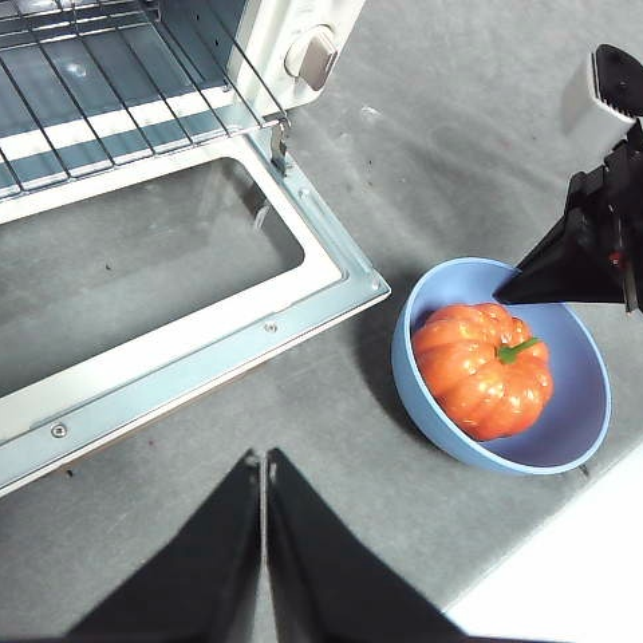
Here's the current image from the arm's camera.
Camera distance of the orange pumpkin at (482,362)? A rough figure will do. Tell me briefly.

Around 343 millimeters.

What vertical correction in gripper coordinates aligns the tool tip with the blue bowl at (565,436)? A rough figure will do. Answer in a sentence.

It's 117 millimeters down.

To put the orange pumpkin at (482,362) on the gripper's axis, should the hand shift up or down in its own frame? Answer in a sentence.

It's down in the gripper's frame.

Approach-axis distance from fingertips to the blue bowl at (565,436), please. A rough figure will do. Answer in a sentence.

That'd be 207 millimeters.

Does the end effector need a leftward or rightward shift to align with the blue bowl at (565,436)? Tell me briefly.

Right, that's it.

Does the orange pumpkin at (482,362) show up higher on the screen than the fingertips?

Yes.

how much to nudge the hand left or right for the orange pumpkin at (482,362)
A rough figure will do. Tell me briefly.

Something like 122 millimeters right.

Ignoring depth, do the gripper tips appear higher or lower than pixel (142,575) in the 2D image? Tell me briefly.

In the 2D image, the gripper tips appear higher than pixel (142,575).

